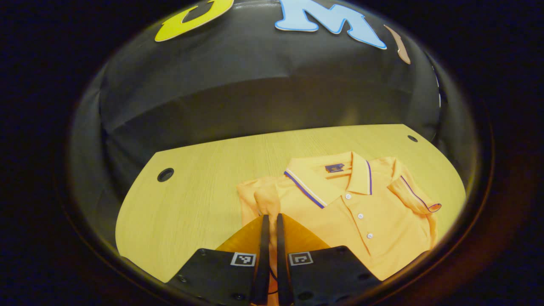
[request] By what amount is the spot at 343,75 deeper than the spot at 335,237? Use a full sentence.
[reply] The spot at 343,75 is more remote from the camera than the spot at 335,237 by 16.9 cm.
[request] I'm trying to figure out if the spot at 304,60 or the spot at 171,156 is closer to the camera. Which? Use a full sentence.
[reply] In the depth comparison of the spot at 304,60 and the spot at 171,156, the closer one is the spot at 304,60.
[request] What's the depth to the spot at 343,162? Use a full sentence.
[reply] Along the camera's viewing axis, the spot at 343,162 is 24.1 cm out.
